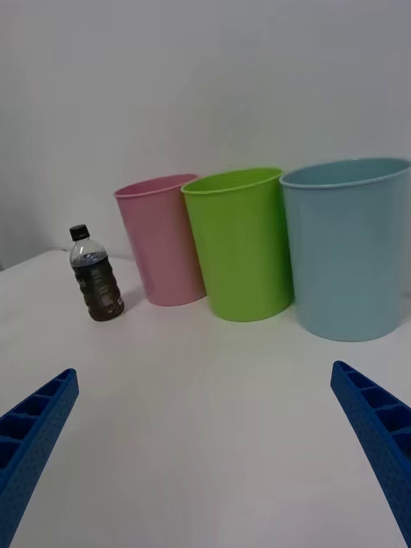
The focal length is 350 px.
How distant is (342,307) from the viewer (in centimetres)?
43.8

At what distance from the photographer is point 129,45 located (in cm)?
59.9

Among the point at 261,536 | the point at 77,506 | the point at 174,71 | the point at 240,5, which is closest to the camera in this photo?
the point at 261,536

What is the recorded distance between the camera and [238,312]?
0.548 m

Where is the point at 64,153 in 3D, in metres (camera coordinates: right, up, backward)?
(-0.351, 0.301, -0.854)

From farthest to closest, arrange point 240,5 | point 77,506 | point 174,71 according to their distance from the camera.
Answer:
point 174,71 > point 240,5 > point 77,506

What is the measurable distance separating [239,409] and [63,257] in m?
0.802

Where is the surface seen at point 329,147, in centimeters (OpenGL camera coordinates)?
(17.6, 17.9, -48.9)

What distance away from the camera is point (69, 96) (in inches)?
29.38

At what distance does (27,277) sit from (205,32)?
737mm

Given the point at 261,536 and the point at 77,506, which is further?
the point at 77,506

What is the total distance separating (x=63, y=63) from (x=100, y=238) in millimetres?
409

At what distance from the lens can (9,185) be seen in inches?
42.90

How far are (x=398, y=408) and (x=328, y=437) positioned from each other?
10.34 inches

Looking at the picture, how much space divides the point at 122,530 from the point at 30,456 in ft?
0.891

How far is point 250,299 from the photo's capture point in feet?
1.745

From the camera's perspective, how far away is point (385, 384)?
382 millimetres

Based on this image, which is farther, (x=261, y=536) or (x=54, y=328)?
(x=54, y=328)

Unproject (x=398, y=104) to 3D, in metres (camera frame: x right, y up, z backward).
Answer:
(0.234, 0.207, -0.418)

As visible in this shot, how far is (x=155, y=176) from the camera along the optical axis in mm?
709

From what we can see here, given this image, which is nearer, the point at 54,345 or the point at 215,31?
the point at 215,31

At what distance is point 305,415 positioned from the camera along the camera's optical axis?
371 mm

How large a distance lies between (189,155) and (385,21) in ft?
1.146
